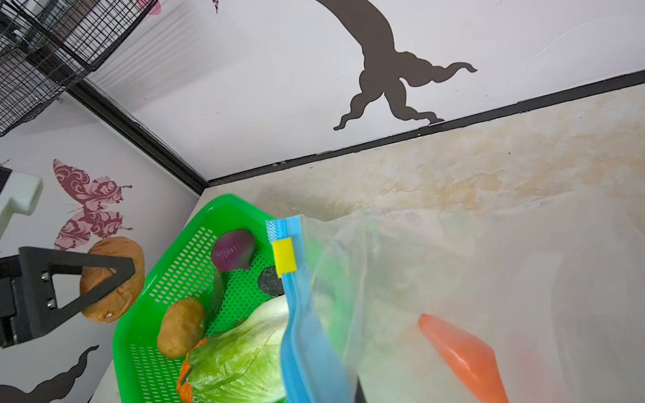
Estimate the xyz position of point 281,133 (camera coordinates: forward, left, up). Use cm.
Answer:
(65.1, 8.2, 12.8)

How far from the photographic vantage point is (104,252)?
0.319 metres

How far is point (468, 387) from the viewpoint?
27.5cm

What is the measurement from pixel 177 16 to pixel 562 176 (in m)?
0.578

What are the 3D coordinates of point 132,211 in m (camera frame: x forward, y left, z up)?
(0.756, 0.433, -0.022)

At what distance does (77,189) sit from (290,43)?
0.528m

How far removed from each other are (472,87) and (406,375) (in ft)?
1.230

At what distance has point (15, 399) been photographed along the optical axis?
0.581 metres

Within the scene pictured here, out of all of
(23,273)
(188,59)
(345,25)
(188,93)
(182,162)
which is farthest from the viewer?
(182,162)

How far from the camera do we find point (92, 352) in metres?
0.672

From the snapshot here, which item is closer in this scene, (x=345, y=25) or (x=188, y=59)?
(x=345, y=25)

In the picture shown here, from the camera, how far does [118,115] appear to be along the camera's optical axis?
73.7 cm

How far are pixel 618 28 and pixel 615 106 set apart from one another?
89mm

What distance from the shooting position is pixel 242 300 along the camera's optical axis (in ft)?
1.675

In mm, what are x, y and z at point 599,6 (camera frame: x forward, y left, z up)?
(345, -312, 205)

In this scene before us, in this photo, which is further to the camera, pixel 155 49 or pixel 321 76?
pixel 155 49

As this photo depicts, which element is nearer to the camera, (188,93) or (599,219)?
(599,219)

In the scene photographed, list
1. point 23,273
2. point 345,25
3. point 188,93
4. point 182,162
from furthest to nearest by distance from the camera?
point 182,162 → point 188,93 → point 345,25 → point 23,273

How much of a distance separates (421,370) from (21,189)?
0.396m

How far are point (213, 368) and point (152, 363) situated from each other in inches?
7.45

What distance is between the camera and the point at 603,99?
354 mm

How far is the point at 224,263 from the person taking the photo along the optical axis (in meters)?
0.510

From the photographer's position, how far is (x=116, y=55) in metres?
0.623
